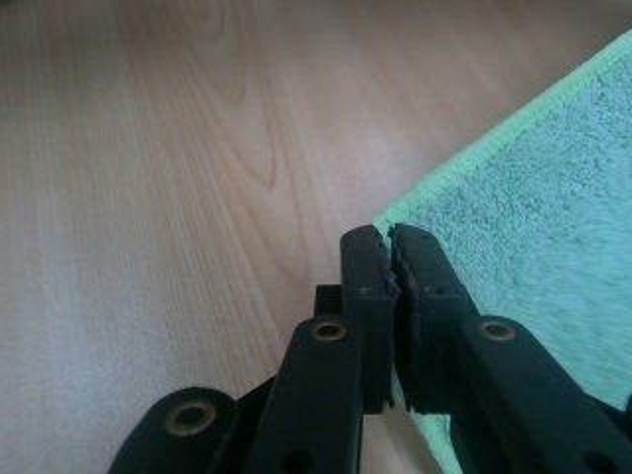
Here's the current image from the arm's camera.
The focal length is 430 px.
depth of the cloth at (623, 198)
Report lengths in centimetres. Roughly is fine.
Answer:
Roughly 14 cm.
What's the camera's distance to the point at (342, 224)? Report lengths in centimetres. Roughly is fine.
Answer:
Roughly 15 cm.
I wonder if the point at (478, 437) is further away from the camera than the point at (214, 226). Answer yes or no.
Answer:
No.
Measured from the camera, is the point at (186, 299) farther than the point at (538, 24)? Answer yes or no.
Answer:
No.
